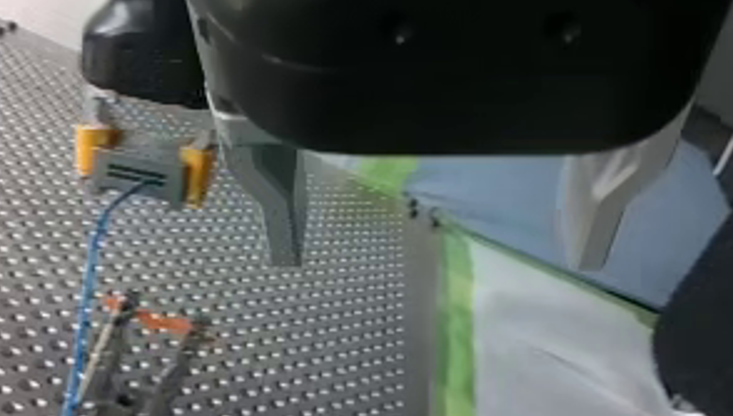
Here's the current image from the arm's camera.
Query: depth from camera for the spot at (711,280)
Result: roughly 84.1 cm
Query: At what distance from the camera does the spot at (402,295) appear?
Result: roughly 70.9 cm
Query: How far away from the viewer does the spot at (699,110) sit?
Result: roughly 140.6 cm
Query: Does the camera see the spot at (709,118) from a shorter distance than the spot at (622,227)? Write 1 for yes and 0 for no.
Result: 0
Query: The spot at (731,155) is less than 200 cm from camera, true? Write 1 for yes and 0 for no.
Result: 1
Query: What's the depth to the spot at (592,342)?
Result: roughly 82.6 cm
Query: how far is the spot at (622,227) from the spot at (731,155) in real life
Result: roughly 38.9 cm
